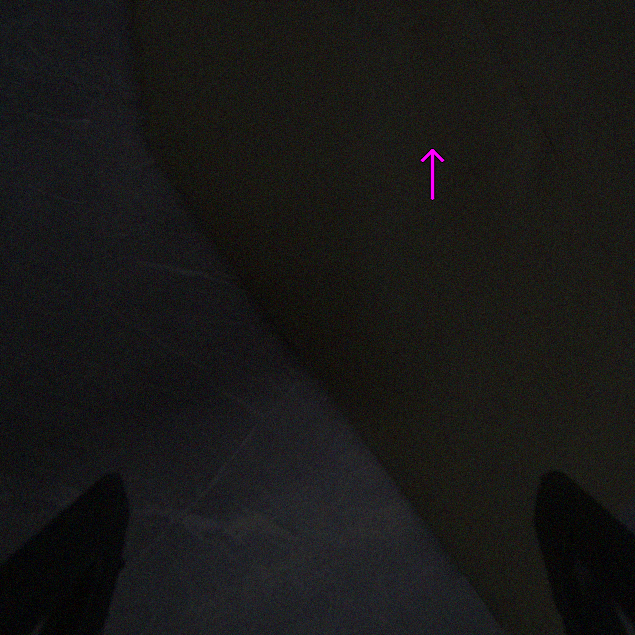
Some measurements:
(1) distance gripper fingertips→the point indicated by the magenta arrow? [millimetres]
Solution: Something like 160 millimetres.
